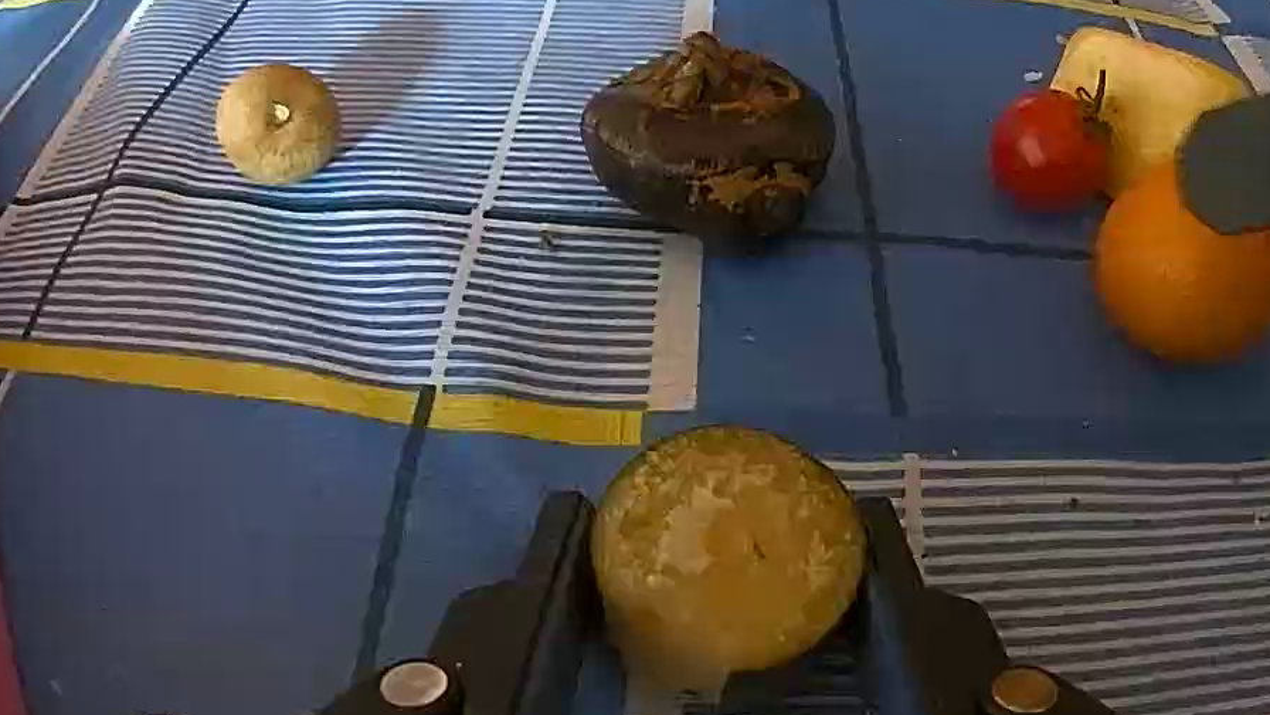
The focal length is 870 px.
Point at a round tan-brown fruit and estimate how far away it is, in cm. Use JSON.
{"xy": [727, 555], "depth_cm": 9.9}
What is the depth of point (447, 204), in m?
0.17
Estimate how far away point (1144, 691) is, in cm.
10.8
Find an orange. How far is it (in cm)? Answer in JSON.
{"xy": [1188, 278], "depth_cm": 13.5}
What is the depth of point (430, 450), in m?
0.13
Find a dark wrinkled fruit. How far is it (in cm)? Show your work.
Location: (707, 155)
Opposite edges: (603, 88), (815, 194)
Span in pixels = √((815 - 603)² + (194 - 88)²) = 237 px
Physical span ≈ 4.5 cm
Distance = focal length × physical span / span in pixels = 870 × 4.5 / 237 = 16.5 cm
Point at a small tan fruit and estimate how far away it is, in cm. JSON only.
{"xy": [278, 121], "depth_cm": 15.7}
